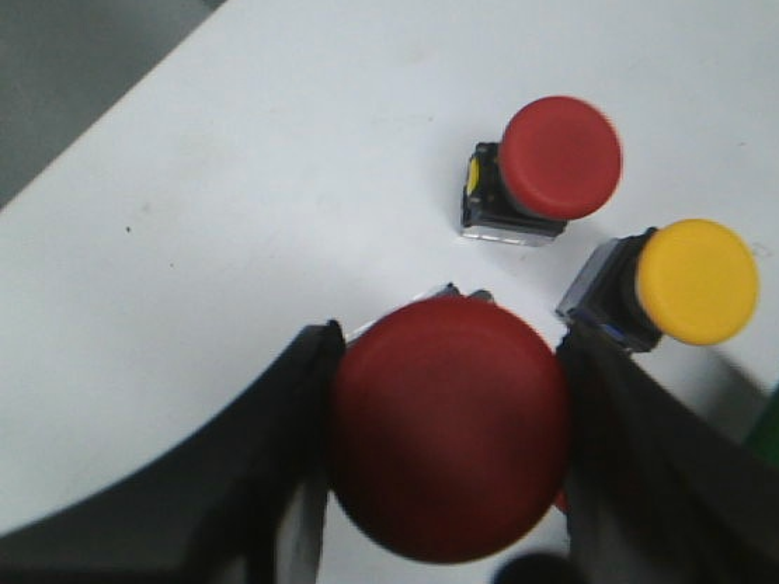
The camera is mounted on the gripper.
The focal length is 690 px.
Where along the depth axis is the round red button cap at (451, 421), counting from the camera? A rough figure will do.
Maybe 10 cm.

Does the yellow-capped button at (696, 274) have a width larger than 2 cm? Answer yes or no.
yes

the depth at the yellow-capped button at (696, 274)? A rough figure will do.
Roughly 21 cm from the viewpoint.

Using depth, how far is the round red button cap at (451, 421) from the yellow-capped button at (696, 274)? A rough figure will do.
That's roughly 13 cm.

